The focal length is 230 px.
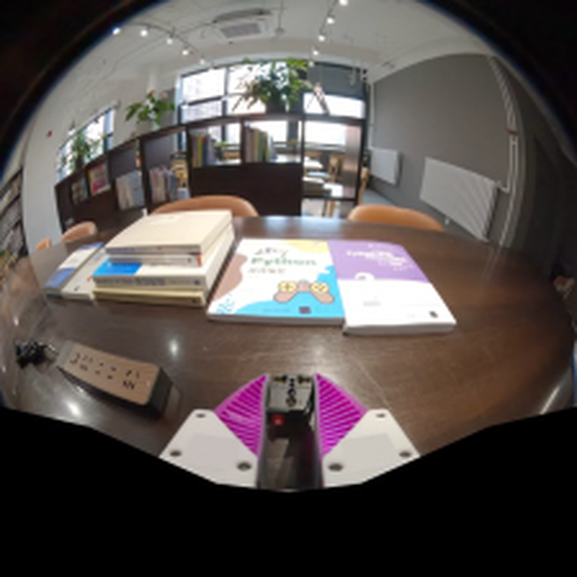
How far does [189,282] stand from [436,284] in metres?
0.470

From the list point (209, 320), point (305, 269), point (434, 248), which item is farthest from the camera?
point (434, 248)

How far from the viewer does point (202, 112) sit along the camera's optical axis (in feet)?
13.948

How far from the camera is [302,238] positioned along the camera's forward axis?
546mm

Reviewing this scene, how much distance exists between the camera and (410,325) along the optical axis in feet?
0.952

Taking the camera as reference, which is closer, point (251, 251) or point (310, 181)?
point (251, 251)

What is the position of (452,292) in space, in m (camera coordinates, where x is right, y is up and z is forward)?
(0.342, -0.010, 0.381)

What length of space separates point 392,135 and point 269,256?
192.27 inches

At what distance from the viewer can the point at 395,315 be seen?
0.304 m

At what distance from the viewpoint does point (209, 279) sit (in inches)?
13.60

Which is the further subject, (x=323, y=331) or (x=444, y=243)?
(x=444, y=243)

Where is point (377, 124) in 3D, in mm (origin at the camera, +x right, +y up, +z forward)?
(2131, 3928, 4034)

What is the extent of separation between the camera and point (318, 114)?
3.647 ft

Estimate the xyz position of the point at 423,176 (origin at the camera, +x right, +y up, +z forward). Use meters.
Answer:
(2.078, 1.717, 2.693)

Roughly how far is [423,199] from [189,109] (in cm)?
608.3

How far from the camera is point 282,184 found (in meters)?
1.334

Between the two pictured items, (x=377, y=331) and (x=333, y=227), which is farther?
(x=333, y=227)

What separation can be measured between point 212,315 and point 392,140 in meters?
5.048

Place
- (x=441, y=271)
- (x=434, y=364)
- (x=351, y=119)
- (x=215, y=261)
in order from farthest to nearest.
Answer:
(x=351, y=119)
(x=441, y=271)
(x=215, y=261)
(x=434, y=364)

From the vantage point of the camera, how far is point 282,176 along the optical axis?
1.303 m

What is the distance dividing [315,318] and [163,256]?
263 millimetres

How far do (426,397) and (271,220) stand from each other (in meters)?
0.593

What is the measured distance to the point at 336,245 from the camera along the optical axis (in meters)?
0.487
